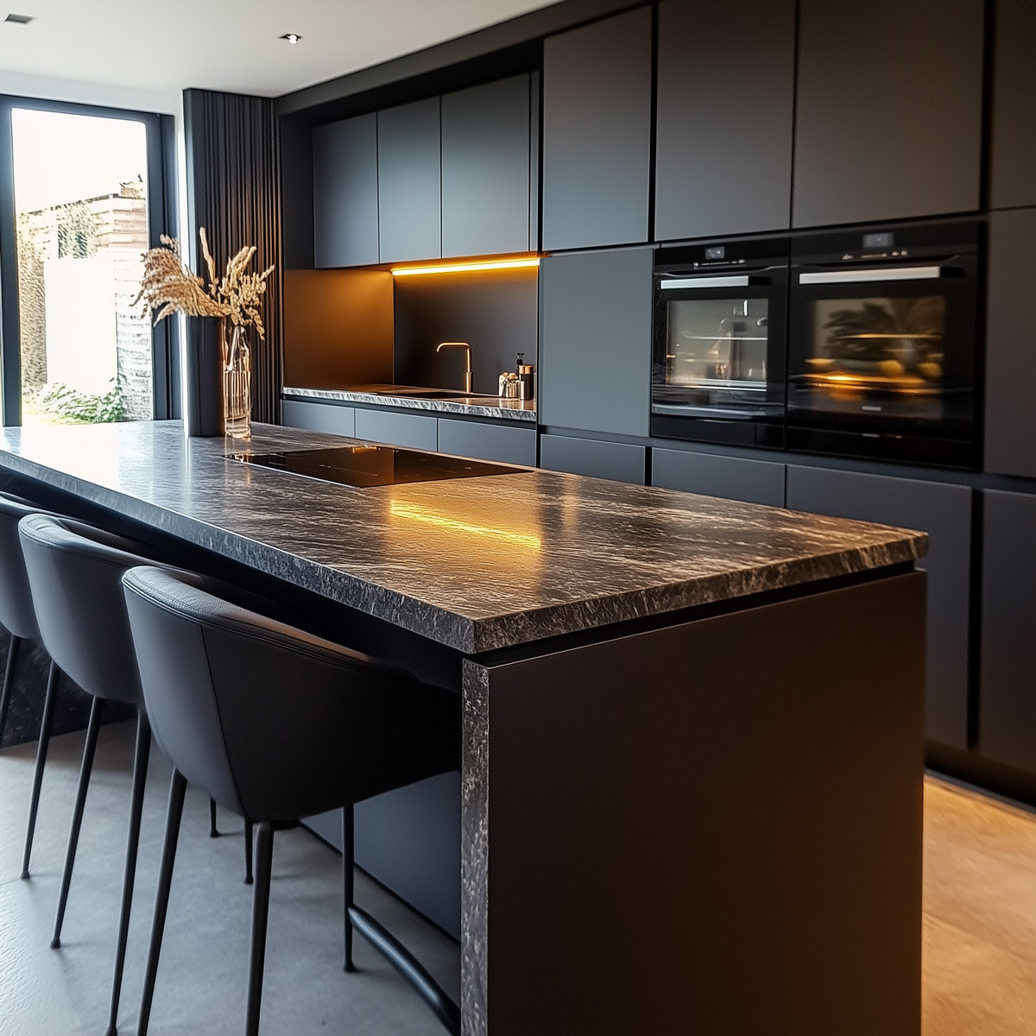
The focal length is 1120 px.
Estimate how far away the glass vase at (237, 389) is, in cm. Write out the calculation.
Opposite edges: (238, 325), (237, 438)
Actual span ≈ 36.2 cm
Apparent span = √((238 - 237)² + (438 - 325)²) = 113 px
Depth = focal length · actual span / apparent span = 1120 · 36.2 / 113 = 358.8 cm
